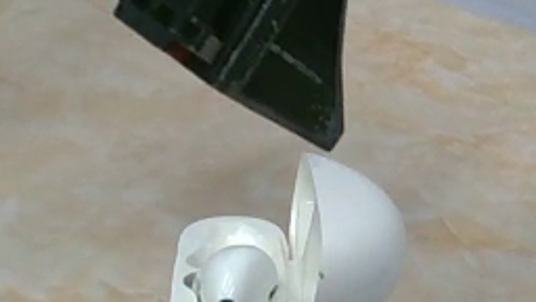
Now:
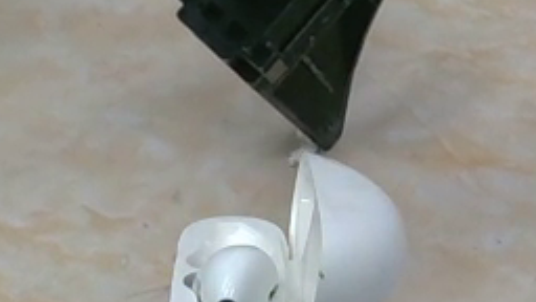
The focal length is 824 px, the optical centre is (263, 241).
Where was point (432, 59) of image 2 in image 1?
[437, 143]
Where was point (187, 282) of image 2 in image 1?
moved
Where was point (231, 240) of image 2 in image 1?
moved
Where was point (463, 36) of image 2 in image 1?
[467, 121]
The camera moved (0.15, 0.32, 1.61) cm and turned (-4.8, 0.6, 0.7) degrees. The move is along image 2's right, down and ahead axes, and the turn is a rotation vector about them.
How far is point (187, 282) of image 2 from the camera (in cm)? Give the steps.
In image 1: it moved, so can't triangulate
Estimated depth ~ 13.6 cm
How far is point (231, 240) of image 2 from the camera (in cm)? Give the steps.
In image 1: it moved, so can't triangulate
Estimated depth ~ 13.9 cm
